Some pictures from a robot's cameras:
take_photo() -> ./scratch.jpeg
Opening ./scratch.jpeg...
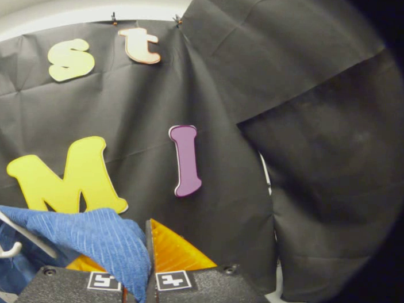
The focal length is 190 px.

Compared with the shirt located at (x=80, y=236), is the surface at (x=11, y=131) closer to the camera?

no

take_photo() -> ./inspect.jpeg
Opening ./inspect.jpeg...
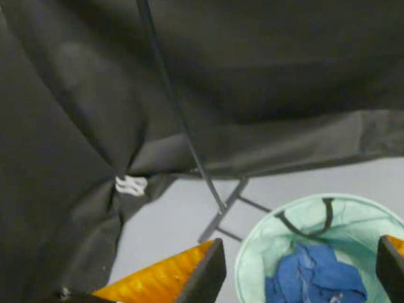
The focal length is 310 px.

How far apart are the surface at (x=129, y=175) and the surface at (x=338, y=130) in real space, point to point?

86.6 centimetres

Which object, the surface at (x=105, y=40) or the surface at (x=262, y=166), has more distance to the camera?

the surface at (x=262, y=166)

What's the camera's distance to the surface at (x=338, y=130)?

96.1 centimetres

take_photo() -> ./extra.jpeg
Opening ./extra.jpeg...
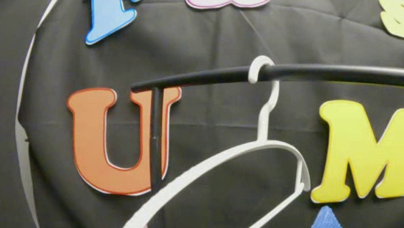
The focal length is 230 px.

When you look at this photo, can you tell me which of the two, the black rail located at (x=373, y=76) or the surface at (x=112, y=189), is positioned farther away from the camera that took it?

the surface at (x=112, y=189)

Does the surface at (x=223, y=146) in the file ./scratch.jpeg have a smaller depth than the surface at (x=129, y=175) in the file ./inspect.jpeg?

yes

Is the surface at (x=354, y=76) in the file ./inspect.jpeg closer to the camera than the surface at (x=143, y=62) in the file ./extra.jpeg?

no

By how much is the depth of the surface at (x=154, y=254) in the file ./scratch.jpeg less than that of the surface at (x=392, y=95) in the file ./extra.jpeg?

36.7 centimetres

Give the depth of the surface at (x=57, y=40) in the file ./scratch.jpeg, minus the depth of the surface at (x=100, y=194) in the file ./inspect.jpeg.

-69.8 centimetres

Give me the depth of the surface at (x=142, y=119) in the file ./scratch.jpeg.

65.4 centimetres

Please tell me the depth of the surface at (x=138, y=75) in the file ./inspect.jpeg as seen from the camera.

83.7 centimetres

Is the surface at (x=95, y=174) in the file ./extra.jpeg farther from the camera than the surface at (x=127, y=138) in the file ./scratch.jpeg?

no

